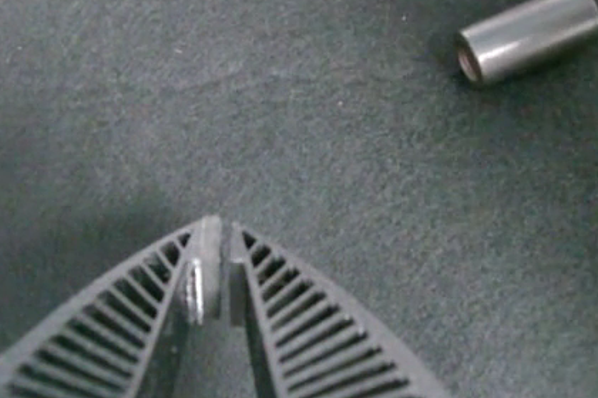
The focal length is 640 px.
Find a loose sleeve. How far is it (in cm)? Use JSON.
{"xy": [528, 33], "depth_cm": 17.1}
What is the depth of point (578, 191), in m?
0.166
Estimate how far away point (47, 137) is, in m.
0.210
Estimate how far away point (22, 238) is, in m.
0.198
